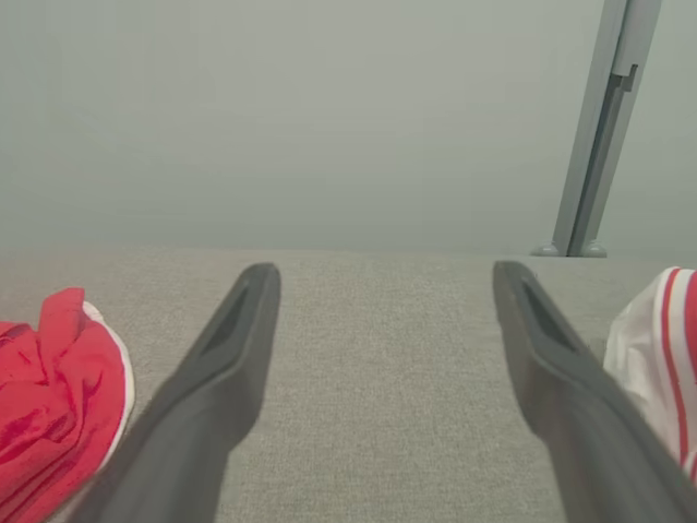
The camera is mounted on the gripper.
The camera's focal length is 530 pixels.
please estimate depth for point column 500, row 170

68.7 centimetres

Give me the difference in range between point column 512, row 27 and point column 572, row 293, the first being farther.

21.6 centimetres

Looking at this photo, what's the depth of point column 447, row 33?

61.0 centimetres

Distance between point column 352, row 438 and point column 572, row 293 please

22.1 centimetres

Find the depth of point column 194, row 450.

7.1 centimetres

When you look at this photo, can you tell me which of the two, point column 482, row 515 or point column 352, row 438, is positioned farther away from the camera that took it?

Point column 352, row 438

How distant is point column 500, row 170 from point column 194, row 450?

67.0 centimetres

